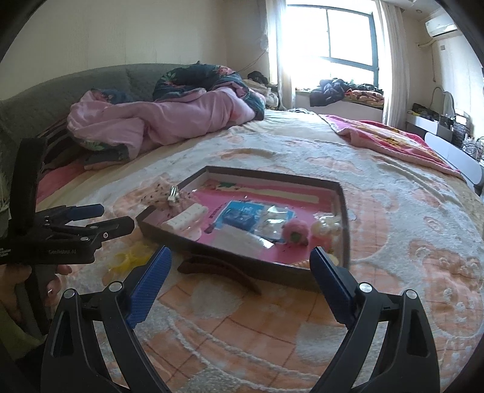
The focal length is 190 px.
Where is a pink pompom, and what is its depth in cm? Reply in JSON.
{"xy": [295, 229], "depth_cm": 23.4}
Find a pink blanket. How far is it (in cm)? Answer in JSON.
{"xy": [142, 126], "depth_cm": 65.5}
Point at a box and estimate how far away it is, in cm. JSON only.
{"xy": [232, 194], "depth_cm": 37.9}
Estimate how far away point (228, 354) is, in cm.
12.5
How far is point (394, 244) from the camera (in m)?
0.22
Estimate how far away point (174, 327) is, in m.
0.15
